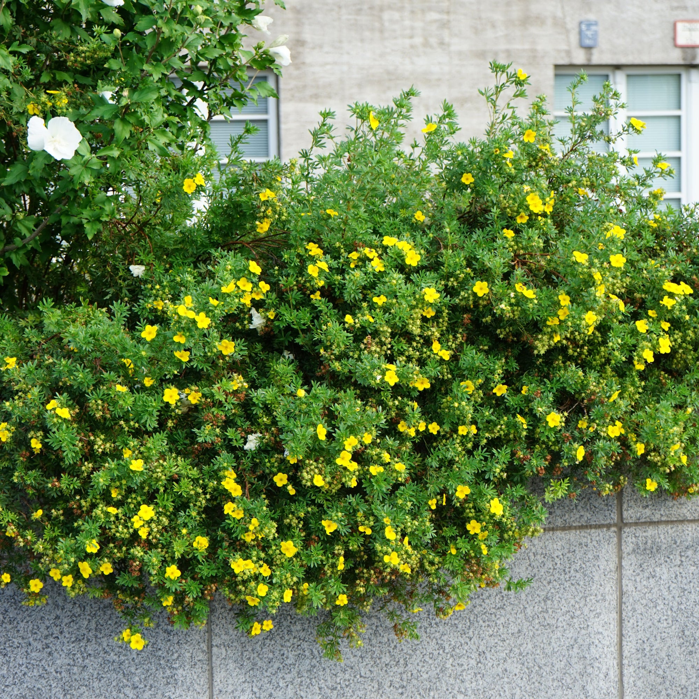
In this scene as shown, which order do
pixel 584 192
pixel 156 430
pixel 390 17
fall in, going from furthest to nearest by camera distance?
1. pixel 390 17
2. pixel 584 192
3. pixel 156 430

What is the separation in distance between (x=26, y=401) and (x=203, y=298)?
0.55 m

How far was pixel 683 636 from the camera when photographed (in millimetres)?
2641

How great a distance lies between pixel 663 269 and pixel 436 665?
154 cm

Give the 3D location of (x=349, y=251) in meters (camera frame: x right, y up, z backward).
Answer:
(0.00, 0.31, -2.26)

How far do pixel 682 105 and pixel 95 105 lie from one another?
7.06 meters

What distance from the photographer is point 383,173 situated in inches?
90.8

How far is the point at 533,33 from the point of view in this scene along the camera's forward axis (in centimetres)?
699

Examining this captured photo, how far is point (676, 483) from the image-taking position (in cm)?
244

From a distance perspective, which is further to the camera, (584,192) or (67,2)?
(584,192)

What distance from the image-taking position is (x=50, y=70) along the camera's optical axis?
7.49ft

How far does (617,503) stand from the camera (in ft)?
8.43

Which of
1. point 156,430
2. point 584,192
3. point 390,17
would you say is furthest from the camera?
point 390,17

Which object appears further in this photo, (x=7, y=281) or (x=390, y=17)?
(x=390, y=17)

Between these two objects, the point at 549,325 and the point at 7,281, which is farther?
the point at 7,281

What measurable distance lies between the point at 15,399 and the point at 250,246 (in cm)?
87

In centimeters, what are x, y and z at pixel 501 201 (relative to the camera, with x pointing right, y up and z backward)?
(49, 48, -233)

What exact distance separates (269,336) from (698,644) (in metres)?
1.96

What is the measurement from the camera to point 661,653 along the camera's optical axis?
2627mm

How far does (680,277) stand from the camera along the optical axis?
2.57m

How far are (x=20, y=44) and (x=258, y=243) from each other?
930 millimetres

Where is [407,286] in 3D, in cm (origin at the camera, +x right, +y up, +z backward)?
(17, 19, -212)

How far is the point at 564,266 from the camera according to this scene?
2182mm
